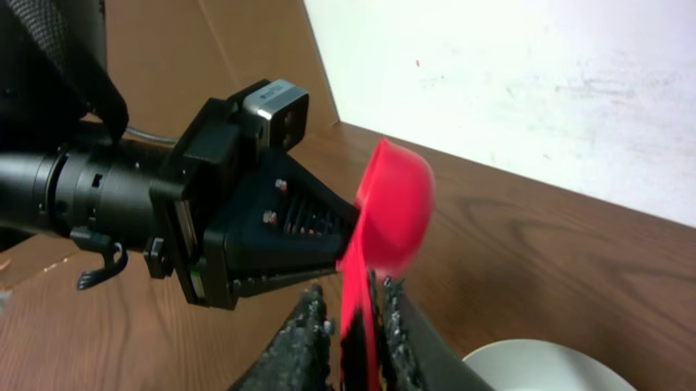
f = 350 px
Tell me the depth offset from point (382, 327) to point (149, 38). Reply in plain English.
The additional distance from the camera to point (149, 38), beyond point (382, 327), is 61.9 cm.

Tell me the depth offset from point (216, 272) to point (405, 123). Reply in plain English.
The additional distance from the camera to point (405, 123), beyond point (216, 272), is 57.8 cm.

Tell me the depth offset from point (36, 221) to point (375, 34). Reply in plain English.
The additional distance from the camera to point (375, 34), beyond point (36, 221), is 52.1 cm.

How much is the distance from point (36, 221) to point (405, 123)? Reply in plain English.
The estimated distance from point (405, 123) to point (36, 221) is 65.7 cm.

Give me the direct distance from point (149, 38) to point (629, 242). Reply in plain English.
Taking depth into account, point (149, 38) and point (629, 242) are 84.8 cm apart.

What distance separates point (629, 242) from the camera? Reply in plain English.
In this image, the depth of point (629, 242) is roughly 38.1 cm.

